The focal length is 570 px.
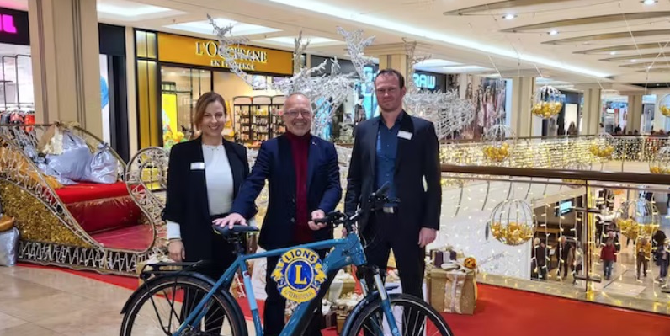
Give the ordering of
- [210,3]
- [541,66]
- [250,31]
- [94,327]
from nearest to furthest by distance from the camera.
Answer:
[94,327] < [210,3] < [250,31] < [541,66]

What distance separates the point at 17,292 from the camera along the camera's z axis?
4.28 meters

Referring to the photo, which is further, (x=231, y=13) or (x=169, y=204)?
(x=231, y=13)

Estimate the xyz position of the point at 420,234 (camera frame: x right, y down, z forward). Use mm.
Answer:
(398, 310, 2630)

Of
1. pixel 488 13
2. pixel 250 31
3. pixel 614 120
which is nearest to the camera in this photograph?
pixel 488 13

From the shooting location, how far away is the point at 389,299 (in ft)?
7.62

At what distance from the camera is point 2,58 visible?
11.6 meters

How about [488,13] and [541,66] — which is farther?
[541,66]

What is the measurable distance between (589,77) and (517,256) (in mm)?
13512

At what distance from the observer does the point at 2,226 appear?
5.15 m

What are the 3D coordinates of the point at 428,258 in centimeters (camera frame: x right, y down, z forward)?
(72, 70, 437)

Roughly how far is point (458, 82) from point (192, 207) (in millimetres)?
19978

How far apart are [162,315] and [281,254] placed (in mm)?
698

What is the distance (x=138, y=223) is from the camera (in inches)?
230

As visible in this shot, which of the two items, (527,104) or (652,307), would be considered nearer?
(652,307)

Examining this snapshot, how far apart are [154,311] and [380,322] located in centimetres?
105

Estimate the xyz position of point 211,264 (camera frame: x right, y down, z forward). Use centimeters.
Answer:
(-59, 46, 276)

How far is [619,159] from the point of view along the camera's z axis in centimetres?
1888

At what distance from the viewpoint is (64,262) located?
501 cm

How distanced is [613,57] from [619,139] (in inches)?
133

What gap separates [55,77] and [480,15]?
273 inches

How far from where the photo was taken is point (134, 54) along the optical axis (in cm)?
1103

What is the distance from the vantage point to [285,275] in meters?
2.37
